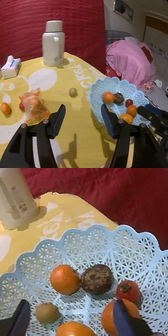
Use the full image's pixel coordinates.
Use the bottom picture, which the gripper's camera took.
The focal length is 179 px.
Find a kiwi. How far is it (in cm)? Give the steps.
Location: (47, 313)
Edge pixels: (36, 319), (57, 307)
Span in the image = sqrt((57 - 36)^2 + (319 - 307)^2) = 24 px
True span: about 2.9 cm
Depth = focal length * true span / span in the image = 179 * 2.9 / 24 = 21.6 cm
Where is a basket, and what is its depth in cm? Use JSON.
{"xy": [130, 248], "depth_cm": 22.4}
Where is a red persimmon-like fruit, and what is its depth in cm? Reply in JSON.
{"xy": [128, 291], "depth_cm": 18.1}
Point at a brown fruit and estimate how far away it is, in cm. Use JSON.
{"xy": [97, 283], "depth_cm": 21.2}
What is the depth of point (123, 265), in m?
0.23
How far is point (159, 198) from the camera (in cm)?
99.5
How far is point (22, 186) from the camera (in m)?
0.46
